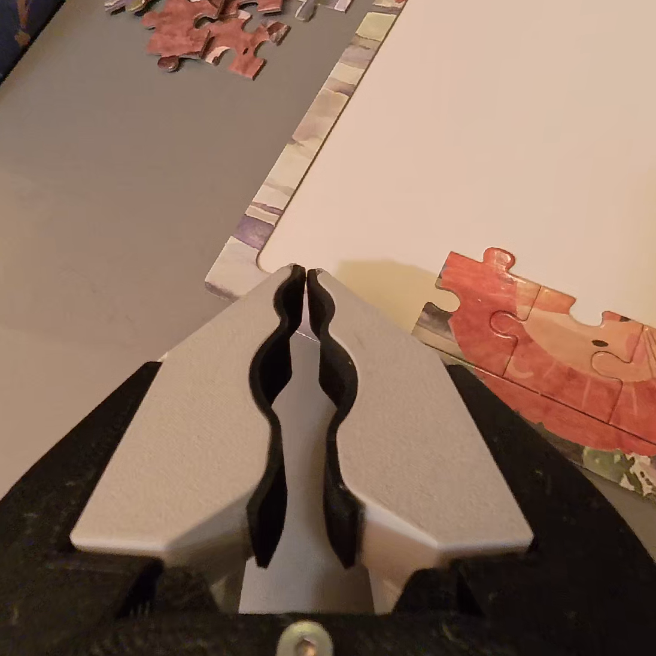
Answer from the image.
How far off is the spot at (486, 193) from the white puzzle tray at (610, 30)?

approx. 8.6 cm

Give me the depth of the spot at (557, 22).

approx. 19.3 cm

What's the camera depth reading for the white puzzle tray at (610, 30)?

approx. 18.9 cm

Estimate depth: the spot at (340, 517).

approx. 7.8 cm

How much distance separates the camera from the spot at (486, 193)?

approx. 17.4 cm

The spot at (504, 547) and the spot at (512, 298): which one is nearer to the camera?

the spot at (504, 547)

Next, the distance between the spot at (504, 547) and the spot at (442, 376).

approx. 3.5 cm

